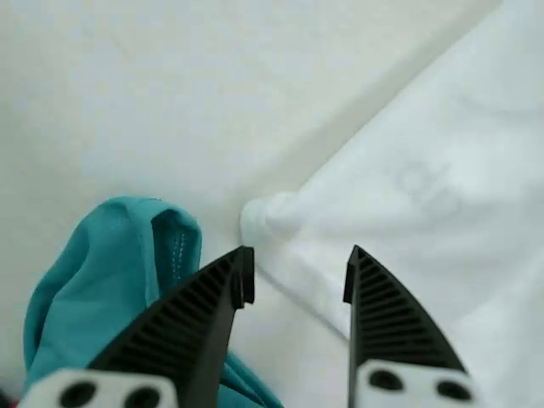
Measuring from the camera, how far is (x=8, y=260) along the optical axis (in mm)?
181

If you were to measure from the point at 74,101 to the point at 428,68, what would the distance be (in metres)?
0.138

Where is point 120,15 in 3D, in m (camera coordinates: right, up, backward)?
(-0.056, 0.069, -0.143)

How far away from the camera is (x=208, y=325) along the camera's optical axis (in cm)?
9.4

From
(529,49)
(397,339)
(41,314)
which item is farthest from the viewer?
(41,314)

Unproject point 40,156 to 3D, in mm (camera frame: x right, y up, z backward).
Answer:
(-98, 19, -163)

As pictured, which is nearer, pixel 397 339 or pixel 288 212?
pixel 397 339

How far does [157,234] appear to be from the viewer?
0.160 m

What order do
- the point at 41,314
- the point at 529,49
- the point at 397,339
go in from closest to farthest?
the point at 397,339, the point at 529,49, the point at 41,314

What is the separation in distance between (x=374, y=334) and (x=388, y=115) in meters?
0.091

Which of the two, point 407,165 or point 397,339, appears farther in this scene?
point 407,165

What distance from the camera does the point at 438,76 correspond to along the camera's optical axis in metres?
0.144

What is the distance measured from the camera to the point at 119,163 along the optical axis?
6.38 inches

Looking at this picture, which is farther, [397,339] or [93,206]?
[93,206]

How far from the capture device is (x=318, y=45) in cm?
14.3

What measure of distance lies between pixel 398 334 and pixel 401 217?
83 mm

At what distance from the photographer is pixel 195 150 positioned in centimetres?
15.9

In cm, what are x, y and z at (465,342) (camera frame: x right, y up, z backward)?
(9.1, -6.5, -18.1)

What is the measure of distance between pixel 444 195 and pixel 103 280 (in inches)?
5.76

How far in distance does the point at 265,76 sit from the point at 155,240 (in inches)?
3.18

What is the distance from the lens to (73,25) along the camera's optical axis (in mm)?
144

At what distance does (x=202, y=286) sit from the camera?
107mm

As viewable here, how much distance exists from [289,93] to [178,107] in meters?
0.044
